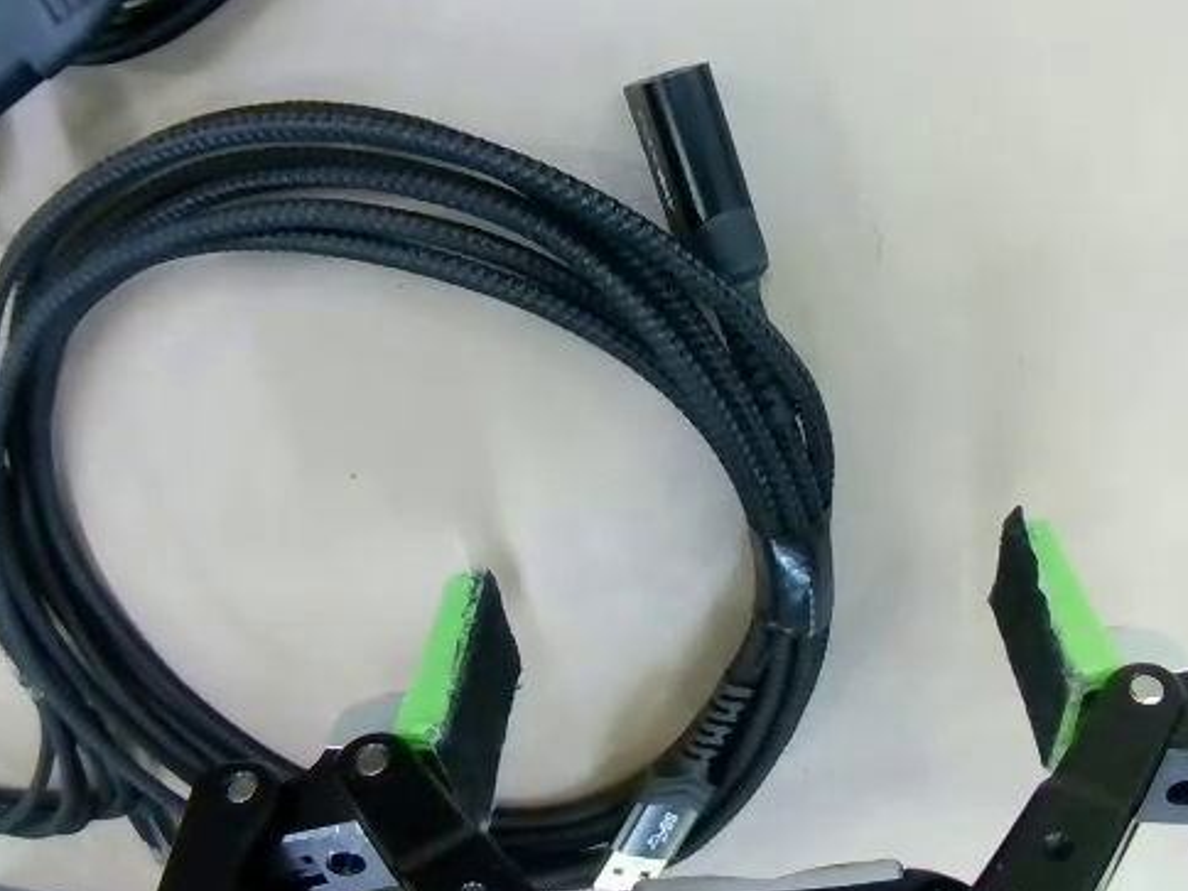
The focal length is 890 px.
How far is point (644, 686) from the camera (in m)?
0.168
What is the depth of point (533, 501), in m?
0.155
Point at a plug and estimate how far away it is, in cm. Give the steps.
Position in the image: (676, 106)
Opposite edges: (665, 75), (734, 282)
Span in the image = sqrt((734 - 665)^2 + (282 - 75)^2) = 218 px
Physical span ≈ 3.1 cm
Distance = focal length * physical span / span in the image = 890 * 3.1 / 218 = 12.7 cm
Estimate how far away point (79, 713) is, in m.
0.164
